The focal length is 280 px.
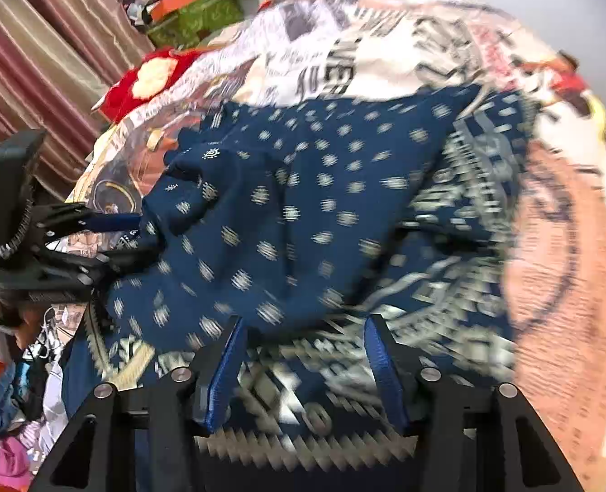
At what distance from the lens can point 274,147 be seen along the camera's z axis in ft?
0.856

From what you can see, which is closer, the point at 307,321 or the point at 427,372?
the point at 427,372

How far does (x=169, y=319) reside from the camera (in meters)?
0.144

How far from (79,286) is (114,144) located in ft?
1.172

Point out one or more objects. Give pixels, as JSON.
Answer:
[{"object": "green box", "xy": [197, 19]}]

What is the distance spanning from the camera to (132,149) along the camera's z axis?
0.375 metres

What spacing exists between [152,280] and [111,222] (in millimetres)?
103

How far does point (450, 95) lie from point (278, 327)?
22.0 centimetres

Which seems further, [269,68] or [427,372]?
[269,68]

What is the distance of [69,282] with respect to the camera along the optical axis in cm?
13.3

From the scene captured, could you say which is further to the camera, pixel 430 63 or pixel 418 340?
pixel 430 63

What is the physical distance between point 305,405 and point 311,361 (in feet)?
0.077

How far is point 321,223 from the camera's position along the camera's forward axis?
0.549 ft

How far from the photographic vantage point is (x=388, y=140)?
180 mm

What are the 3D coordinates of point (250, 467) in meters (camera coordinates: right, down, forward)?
(-0.023, 0.096, 0.090)

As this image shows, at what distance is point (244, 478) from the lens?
0.286 ft

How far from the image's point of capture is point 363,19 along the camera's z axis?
0.423 meters

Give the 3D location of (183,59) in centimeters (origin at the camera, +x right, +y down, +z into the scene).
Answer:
(-31.6, -49.1, 56.2)
